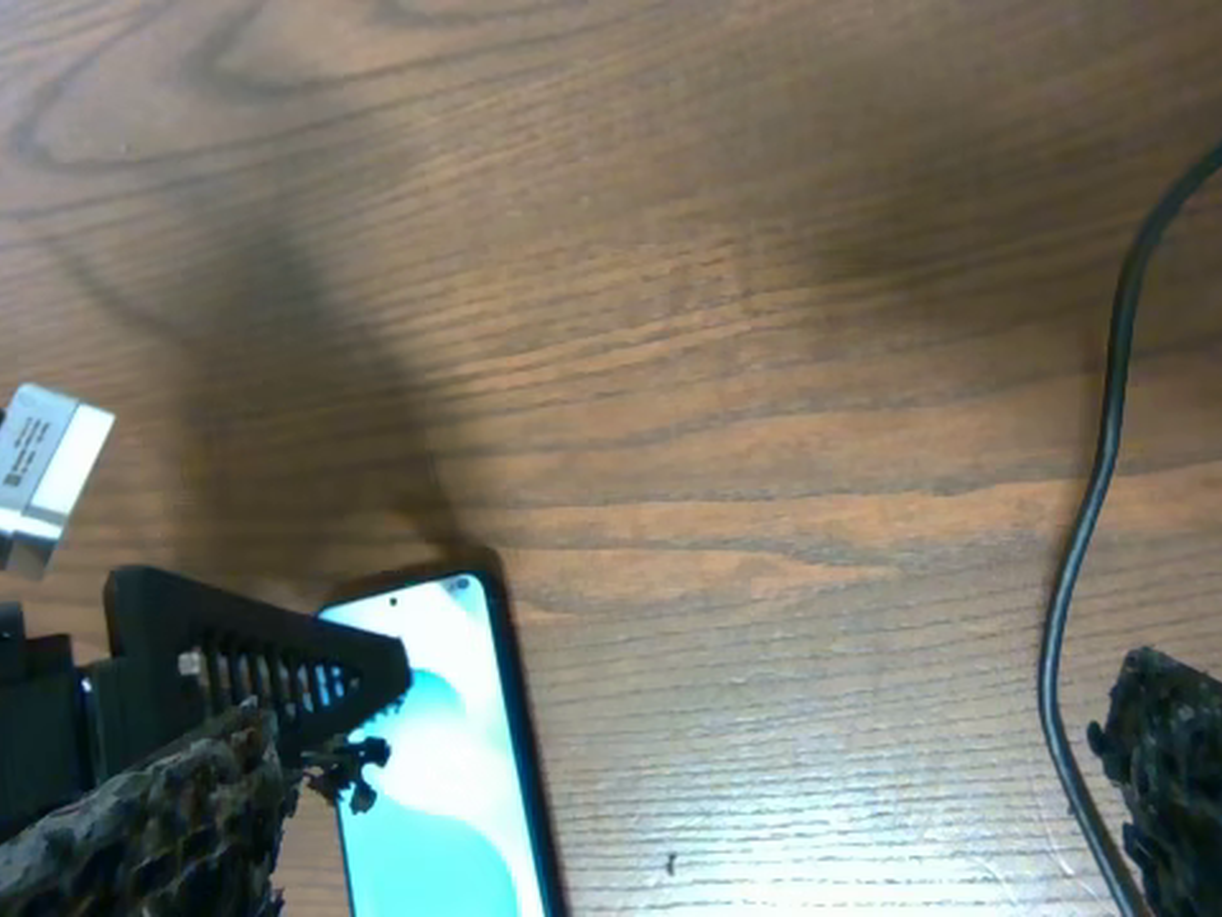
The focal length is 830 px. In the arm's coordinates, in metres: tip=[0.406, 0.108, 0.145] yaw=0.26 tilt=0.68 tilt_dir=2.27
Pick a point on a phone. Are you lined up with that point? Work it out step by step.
Phone: pixel (451, 849)
Spot straight below the gripper: (836, 666)
Error right in the picture ≈ -0.120 m
Error up in the picture ≈ -0.060 m
Picture right, in the arm's axes = (cos(yaw), sin(yaw)) = (cos(0.26), sin(0.26)) = (0.966, 0.257)
Picture up, in the arm's axes = (-sin(yaw), cos(yaw)) = (-0.257, 0.966)
Move = error right * picture right + error up * picture up = -0.120 * (0.966, 0.257) + (-0.060) * (-0.257, 0.966) = (-0.100, -0.089) m
Target = tip + move = (0.406, 0.108) + (-0.100, -0.089) = (0.306, 0.019) m
Length of the move = sqrt((-0.100)^2 + (-0.089)^2) = 0.134 m
Lined up (within 0.02 m)? 0.134 >= 0.02, so no
